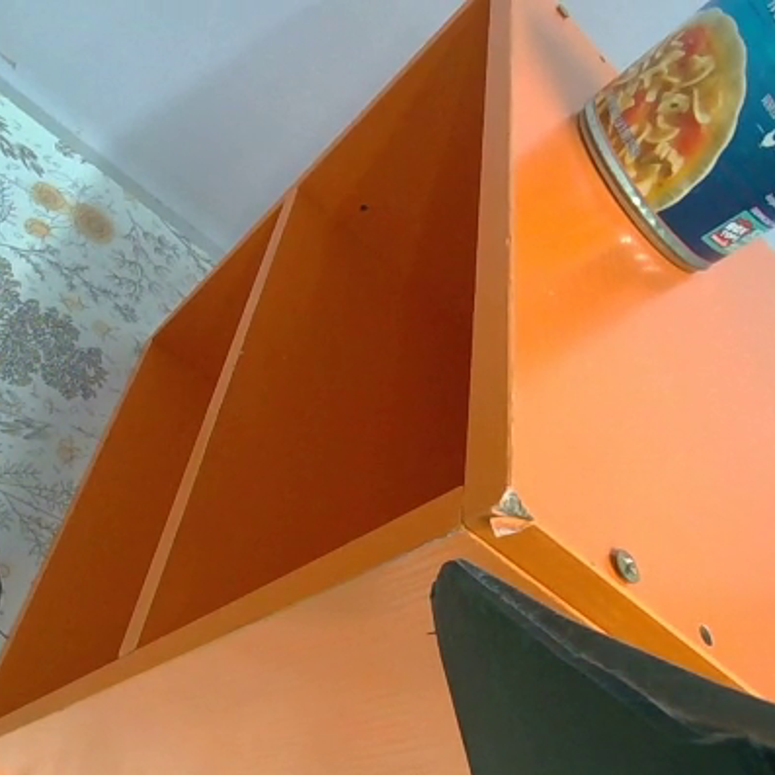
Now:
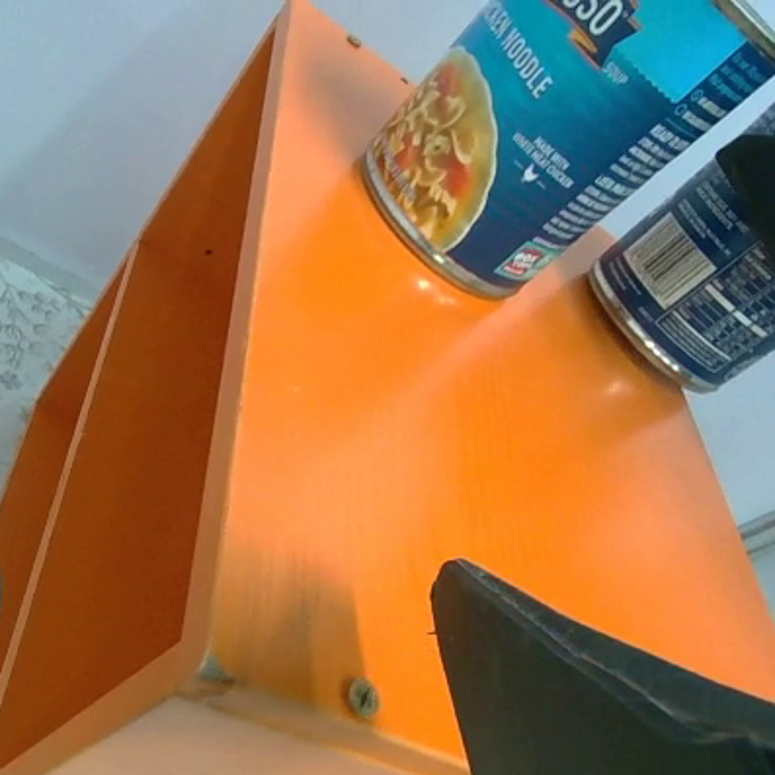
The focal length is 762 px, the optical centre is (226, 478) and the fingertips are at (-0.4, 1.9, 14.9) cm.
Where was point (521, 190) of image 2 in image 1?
[755, 155]
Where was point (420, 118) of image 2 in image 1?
[658, 76]
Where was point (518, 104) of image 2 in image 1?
out of view
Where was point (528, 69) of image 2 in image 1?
out of view
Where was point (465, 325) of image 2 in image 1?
[659, 288]
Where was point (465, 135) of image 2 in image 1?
[708, 95]
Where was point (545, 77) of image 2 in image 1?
out of view
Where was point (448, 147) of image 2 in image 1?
[686, 105]
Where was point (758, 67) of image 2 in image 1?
out of view
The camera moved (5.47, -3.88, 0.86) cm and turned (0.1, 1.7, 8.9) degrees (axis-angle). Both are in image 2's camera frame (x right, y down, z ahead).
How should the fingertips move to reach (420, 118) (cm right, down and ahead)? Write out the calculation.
Same point in image 1: (658, 76)
Lens distortion: small
Without the rotation = (658, 76) rotated by (-0.1, -1.7, -8.9) degrees = (563, 24)
Parallax in x = 563 − 420 = 143 px
Pixels from centre = 563 − 226 = 337 px
Depth = (focal length × move right − pixels from centre × move ahead) / parallax = (762 × 5.47 − 337 × 0.86) / 143 = (4168.14 − 289.82) / 143 = 3878.32 / 143 = 27.1 cm
Right of the camera ≈ 7.0 cm
Down from the camera ≈ -13.0 cm
From the fingertips = (right, down, depth) − fingertips = (7.0, -13.0, 27.1) − (-0.4, 1.9, 14.9) = (7.4, -14.9, 12.2) cm
Between the fingers? no
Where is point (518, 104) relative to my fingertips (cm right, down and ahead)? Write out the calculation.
Same point in image 1: out of view, so can't triangulate
Estimated depth ≈ 23.8 cm
Right of the camera ≈ 9.2 cm
Down from the camera ≈ -11.9 cm
From the fingertips = (right, down, depth) − fingertips = (9.2, -11.9, 23.8) − (-0.4, 1.9, 14.9) = (9.6, -13.8, 8.9) cm
Between the fingers? no
